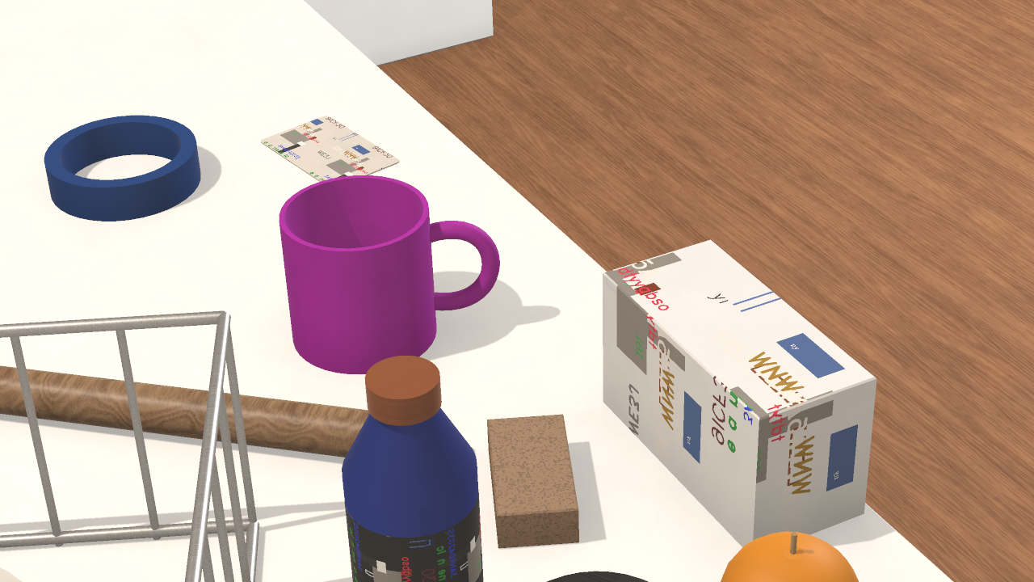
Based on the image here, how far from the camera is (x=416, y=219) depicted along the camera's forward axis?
100.7 cm

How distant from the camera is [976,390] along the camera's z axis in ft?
6.907

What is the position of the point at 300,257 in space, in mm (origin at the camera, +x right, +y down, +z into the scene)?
(-114, -18, 962)

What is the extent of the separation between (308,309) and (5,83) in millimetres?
438

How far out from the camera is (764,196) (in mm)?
2490

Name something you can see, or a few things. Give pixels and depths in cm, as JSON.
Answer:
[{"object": "card", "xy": [329, 150], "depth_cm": 120.2}, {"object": "box", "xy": [737, 393], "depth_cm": 82.9}]

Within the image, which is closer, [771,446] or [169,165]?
[771,446]

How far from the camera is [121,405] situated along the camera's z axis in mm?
938

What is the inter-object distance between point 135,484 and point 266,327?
14.6 cm

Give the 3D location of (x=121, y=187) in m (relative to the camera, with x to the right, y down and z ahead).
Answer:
(-0.242, -0.063, 1.123)

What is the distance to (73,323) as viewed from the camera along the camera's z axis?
31.96 inches

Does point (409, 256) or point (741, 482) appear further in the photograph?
point (409, 256)

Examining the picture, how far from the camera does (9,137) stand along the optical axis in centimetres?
123.2

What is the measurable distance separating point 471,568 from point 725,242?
1660 millimetres

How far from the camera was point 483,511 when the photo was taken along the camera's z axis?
89.2 cm

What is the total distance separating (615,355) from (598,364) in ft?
0.197

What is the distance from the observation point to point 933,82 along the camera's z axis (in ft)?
9.046

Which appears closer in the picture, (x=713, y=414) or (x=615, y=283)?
(x=713, y=414)
